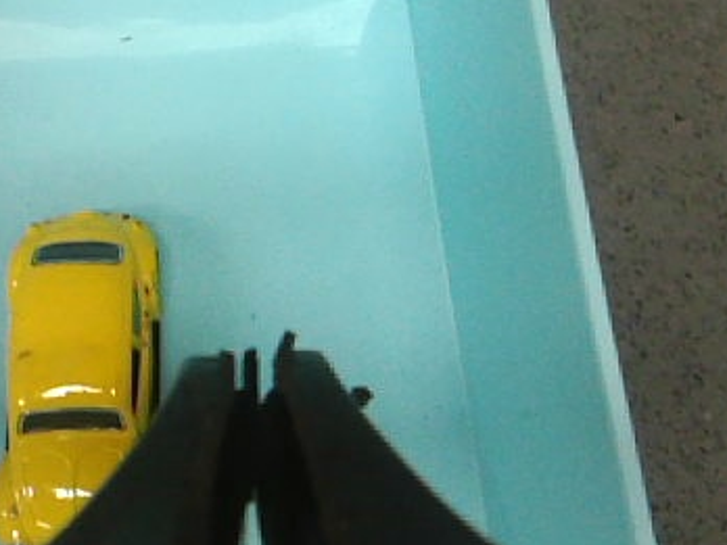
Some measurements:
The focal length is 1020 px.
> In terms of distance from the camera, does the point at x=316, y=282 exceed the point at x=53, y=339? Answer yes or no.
Yes
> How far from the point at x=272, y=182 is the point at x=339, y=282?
Straight line: 4.2 cm.
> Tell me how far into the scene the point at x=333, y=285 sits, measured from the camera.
34.3 cm from the camera.
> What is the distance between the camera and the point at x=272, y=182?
The depth is 34.9 cm.
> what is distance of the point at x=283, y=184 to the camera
I'd say 35.0 cm.
